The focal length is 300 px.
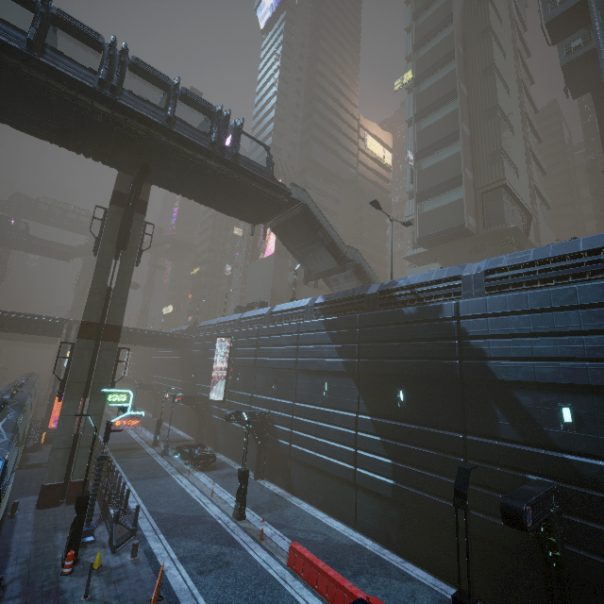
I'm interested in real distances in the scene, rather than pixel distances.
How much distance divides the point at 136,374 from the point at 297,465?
53.3m

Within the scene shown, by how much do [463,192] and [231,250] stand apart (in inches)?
1935

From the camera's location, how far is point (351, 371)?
18.5 meters

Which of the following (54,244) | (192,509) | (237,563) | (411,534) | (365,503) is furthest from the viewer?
(54,244)

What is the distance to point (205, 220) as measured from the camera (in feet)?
259

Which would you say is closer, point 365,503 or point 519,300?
point 519,300

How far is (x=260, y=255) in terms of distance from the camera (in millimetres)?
59562

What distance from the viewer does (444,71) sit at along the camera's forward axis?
3844 centimetres

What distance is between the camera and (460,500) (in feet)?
28.3

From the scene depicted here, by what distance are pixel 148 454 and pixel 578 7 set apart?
5620 cm

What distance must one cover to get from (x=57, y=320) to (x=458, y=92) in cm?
5325

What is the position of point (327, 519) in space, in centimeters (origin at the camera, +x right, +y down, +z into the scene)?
(149, 1250, 1736)

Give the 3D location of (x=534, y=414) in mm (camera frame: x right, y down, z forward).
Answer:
(8853, 4292, 11492)

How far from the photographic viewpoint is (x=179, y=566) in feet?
40.6

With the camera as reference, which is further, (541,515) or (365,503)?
(365,503)

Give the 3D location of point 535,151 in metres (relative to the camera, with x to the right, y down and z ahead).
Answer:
(34.30, -22.10, 44.34)

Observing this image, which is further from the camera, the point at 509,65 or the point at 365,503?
the point at 509,65

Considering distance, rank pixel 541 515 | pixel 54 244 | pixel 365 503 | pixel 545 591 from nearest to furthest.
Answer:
1. pixel 541 515
2. pixel 545 591
3. pixel 365 503
4. pixel 54 244

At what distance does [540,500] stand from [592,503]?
222cm

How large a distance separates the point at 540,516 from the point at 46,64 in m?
26.0

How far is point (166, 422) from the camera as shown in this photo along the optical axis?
42.8 meters

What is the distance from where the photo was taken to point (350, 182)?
200ft

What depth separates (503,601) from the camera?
36.4 feet
